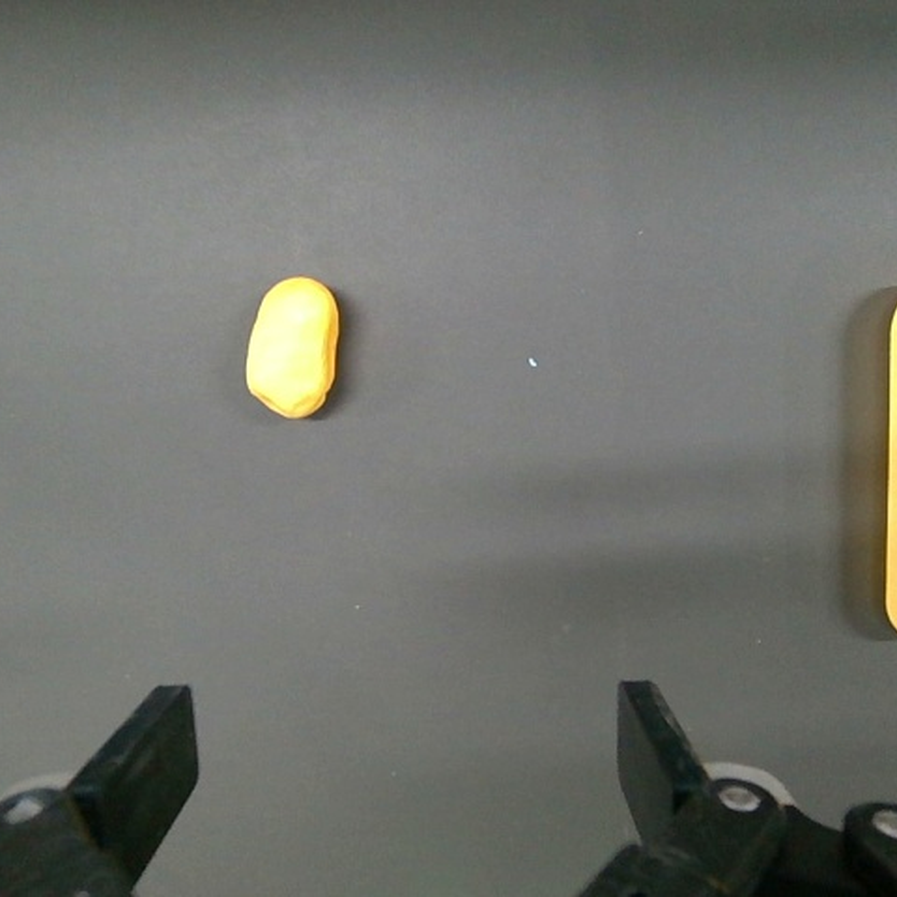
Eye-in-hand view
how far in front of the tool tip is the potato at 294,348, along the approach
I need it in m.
About 0.315 metres.
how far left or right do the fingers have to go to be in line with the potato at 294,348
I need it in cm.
Best guess: 9.4 centimetres to the left.
